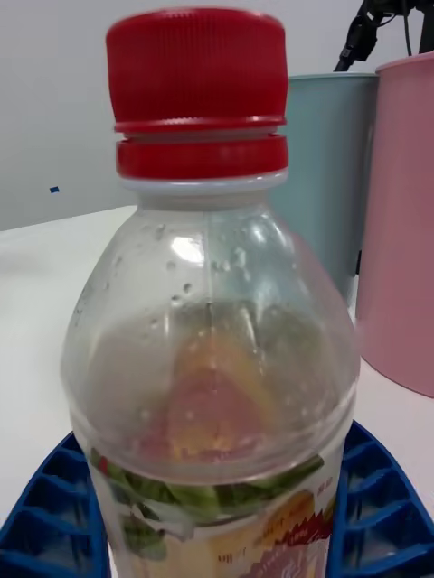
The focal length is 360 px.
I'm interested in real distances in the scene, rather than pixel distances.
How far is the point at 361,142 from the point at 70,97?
4.080 feet

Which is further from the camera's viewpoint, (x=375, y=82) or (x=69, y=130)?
(x=69, y=130)

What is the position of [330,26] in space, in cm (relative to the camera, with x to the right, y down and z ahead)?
(57.2, -129.6, 170.9)

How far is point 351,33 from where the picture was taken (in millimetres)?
819

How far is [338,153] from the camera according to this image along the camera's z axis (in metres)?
0.286

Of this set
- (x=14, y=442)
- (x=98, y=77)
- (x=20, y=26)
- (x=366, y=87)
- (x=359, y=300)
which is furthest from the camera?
(x=98, y=77)

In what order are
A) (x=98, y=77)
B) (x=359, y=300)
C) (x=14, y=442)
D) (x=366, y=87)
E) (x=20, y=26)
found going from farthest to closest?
(x=98, y=77) → (x=20, y=26) → (x=359, y=300) → (x=366, y=87) → (x=14, y=442)

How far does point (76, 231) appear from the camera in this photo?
0.727 meters

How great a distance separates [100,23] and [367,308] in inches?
55.02

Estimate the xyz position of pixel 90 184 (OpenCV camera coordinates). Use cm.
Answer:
(-46.9, -41.2, 135.7)

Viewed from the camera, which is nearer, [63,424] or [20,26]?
[63,424]

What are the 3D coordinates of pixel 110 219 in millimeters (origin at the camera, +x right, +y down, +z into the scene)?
(-230, -162, 798)

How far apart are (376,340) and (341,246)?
0.306 feet

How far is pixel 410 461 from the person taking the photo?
0.703 ft

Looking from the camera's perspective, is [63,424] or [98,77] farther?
[98,77]

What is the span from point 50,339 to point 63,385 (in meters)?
0.082

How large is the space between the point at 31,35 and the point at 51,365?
1.245 meters

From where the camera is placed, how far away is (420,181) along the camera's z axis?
0.707 ft

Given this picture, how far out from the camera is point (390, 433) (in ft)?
0.770

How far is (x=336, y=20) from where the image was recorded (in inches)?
67.62

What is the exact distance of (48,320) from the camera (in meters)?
0.401

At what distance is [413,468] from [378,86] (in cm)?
25.4

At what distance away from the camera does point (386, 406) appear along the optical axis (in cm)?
25.6
